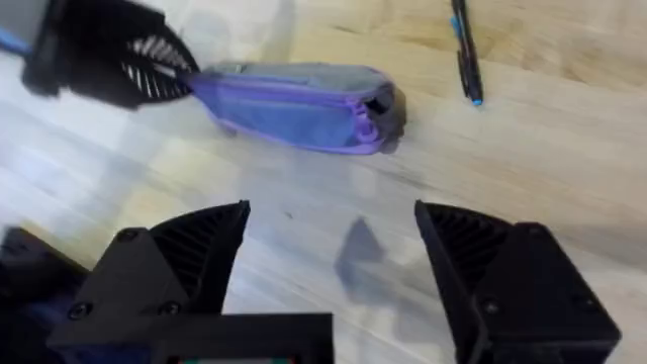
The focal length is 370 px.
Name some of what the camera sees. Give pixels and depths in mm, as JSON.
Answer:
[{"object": "pen", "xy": [467, 55], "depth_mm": 351}, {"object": "bag", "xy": [294, 105], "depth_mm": 313}]

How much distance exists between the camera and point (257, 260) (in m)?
0.399

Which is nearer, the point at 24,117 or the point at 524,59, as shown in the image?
the point at 524,59

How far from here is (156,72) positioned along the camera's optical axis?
33.2 cm

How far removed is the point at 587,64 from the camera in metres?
0.325

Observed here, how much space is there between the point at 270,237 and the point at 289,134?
0.378 feet

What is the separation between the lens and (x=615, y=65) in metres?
0.319

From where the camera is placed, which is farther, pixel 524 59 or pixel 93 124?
pixel 93 124

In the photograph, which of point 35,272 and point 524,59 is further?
point 35,272

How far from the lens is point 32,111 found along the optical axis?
1.789ft

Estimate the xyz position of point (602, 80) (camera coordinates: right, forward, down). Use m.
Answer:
(0.238, 0.320, -0.084)

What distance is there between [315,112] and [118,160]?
312mm

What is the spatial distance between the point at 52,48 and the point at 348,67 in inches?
8.99

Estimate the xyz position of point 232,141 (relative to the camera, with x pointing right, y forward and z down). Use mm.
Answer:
(-112, 431, -41)

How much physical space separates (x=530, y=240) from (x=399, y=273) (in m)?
0.232

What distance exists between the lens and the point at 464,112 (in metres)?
0.353

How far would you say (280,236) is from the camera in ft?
1.296

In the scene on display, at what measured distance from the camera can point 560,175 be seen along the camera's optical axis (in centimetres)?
32.1
